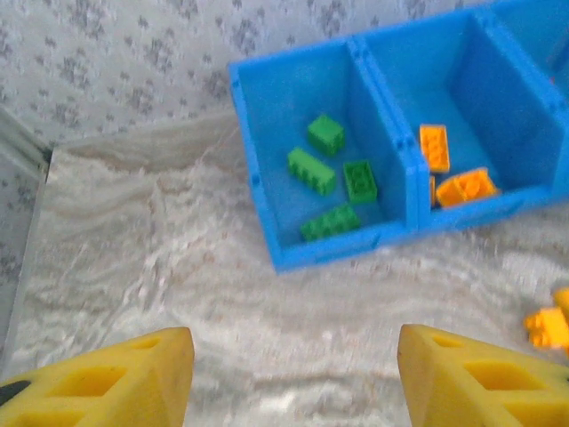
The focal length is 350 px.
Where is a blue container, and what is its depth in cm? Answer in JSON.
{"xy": [457, 70], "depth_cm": 45.6}
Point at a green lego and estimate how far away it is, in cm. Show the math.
Location: (326, 135)
Endpoints: (313, 122), (340, 148)
Size in the image = sqrt((340 - 313)^2 + (148 - 122)^2) = 37 px
True size: about 4.8 cm
Distance = focal length * true size / size in the image = 350 * 4.8 / 37 = 45.4 cm
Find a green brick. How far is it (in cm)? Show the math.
Location: (340, 220)
Endpoints: (302, 232), (356, 214)
Size in the image = sqrt((356 - 302)^2 + (232 - 214)^2) = 57 px
True size: about 6.5 cm
Distance = focal length * true size / size in the image = 350 * 6.5 / 57 = 39.9 cm
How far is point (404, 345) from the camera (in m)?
0.09
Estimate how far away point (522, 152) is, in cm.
37.2
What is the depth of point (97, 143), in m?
0.53
